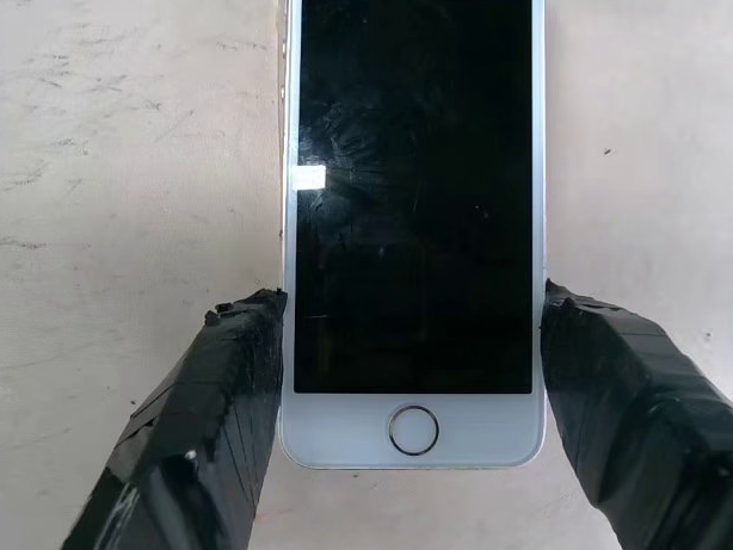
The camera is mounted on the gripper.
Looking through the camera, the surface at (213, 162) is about 11.0 centimetres away.
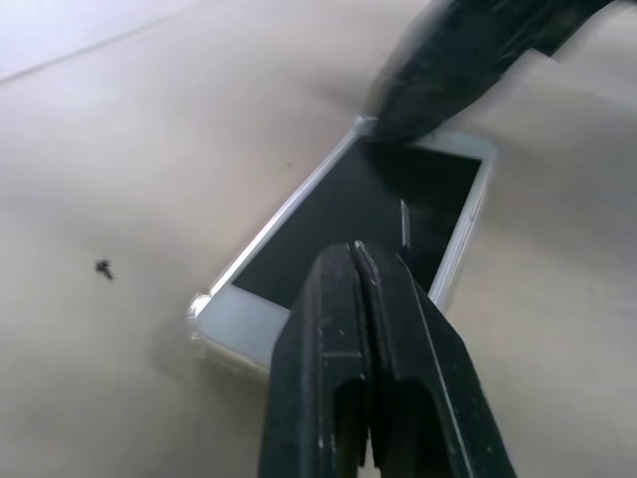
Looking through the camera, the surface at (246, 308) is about 11.5 centimetres away.
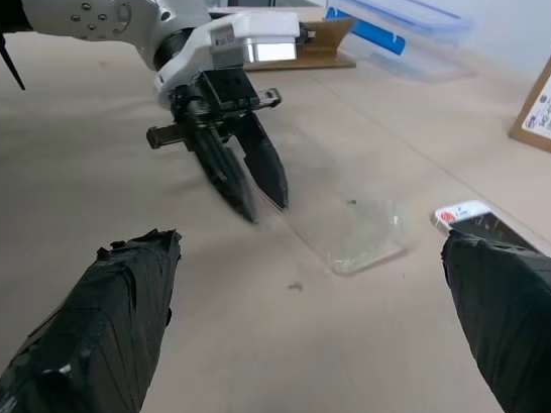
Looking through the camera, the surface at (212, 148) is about 26.2 centimetres away.
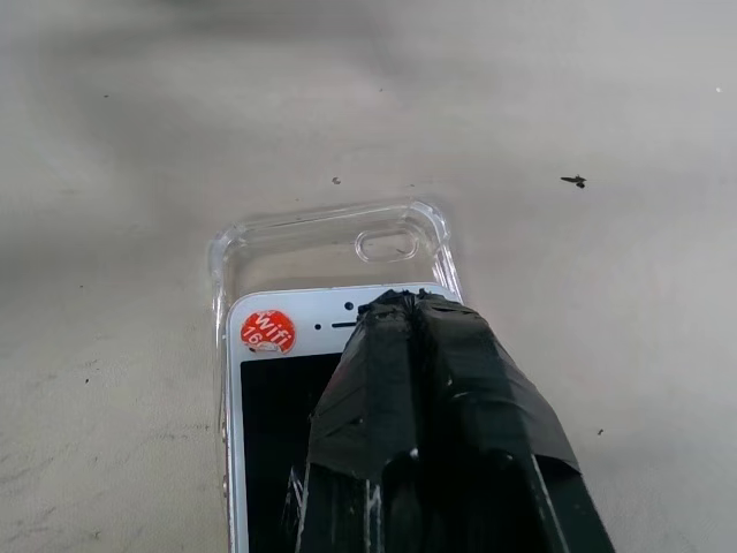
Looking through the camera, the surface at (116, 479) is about 9.5 centimetres away.
